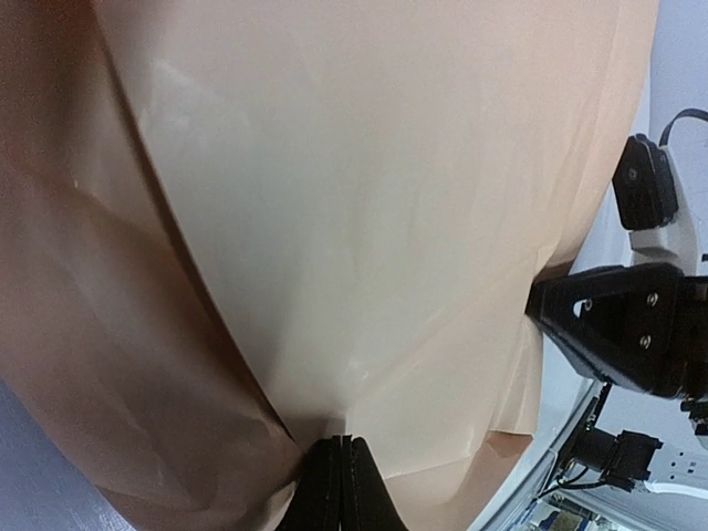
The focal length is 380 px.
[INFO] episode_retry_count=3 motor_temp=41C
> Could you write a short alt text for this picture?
Black robot grippers hold a large, creased sheet of tan, paper-like material.
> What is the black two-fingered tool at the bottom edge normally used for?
It is a gripper, used for grasping and holding objects.
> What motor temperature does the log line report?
41C
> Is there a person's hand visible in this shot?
No, none is visible.
> Are the camera and the paper @ 354,198 separated by more than 4 centimetres? True or false?
true
